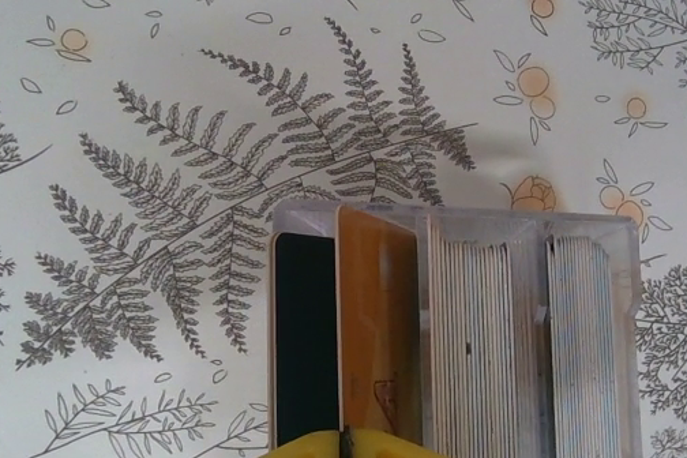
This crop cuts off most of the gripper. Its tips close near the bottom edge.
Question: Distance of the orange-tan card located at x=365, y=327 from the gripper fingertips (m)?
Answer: Around 0.026 m.

